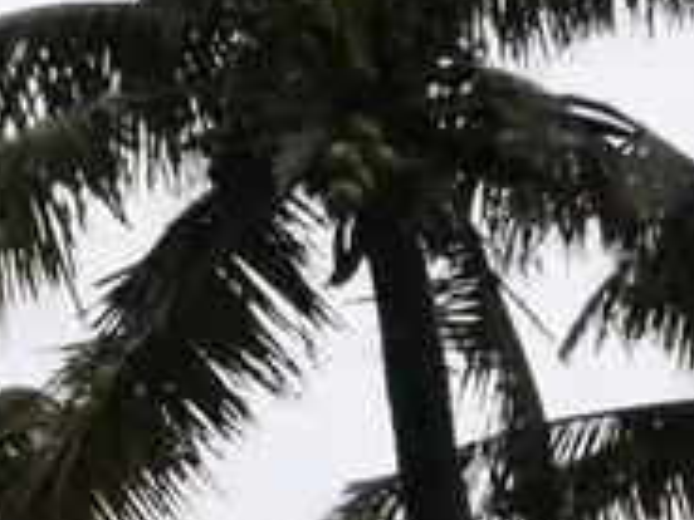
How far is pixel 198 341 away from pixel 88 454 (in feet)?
2.31

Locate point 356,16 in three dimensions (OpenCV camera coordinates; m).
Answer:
(0.03, -0.97, 9.12)

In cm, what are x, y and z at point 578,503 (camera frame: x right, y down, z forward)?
(130, 138, 1297)

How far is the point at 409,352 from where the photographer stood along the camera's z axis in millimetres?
9190

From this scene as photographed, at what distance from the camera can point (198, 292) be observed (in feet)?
30.1

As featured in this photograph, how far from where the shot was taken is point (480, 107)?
9.38 metres

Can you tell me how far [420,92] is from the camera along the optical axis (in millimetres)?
9413

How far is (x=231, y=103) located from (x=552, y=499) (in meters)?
2.85

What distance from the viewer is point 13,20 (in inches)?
394

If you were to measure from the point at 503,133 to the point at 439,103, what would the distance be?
30 centimetres

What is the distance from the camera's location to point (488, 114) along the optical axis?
9402 millimetres

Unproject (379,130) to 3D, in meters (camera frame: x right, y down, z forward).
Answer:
(0.12, -0.51, 9.05)

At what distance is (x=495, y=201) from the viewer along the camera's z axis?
1032 centimetres

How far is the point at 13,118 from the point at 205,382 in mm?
1689

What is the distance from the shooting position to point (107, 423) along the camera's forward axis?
349 inches

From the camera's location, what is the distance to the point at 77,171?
30.5 feet

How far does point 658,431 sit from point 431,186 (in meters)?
4.07

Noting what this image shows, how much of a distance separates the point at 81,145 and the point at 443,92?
1525 millimetres
